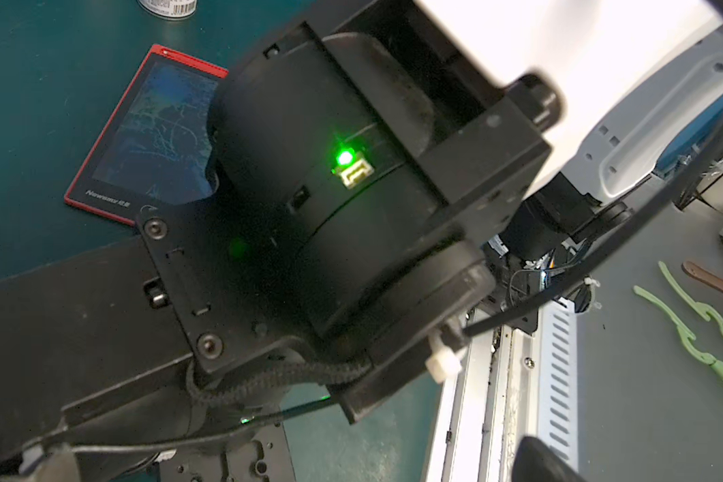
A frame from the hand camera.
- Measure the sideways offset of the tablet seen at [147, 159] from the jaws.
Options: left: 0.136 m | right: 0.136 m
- left: 0.136 m
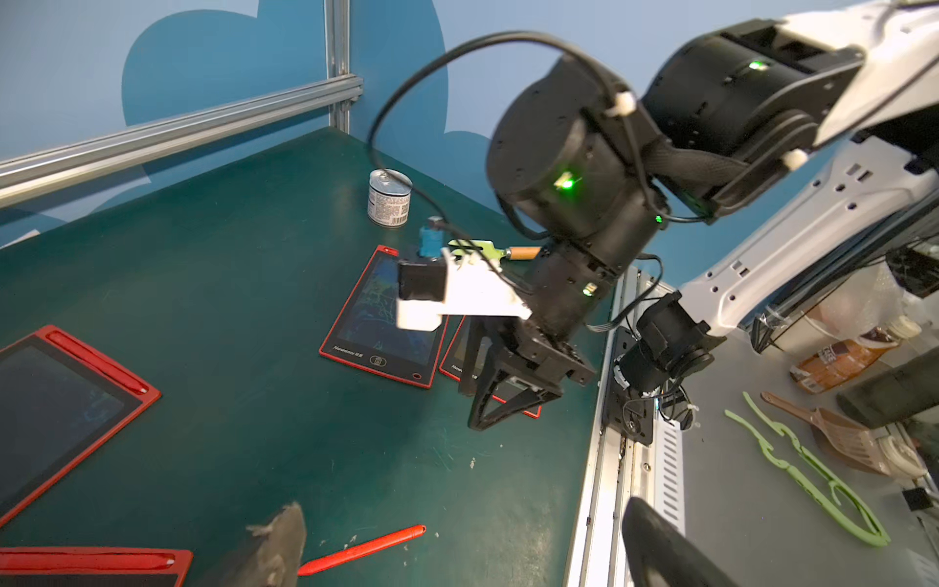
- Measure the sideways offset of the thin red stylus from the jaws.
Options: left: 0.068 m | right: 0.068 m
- left: 0.068 m
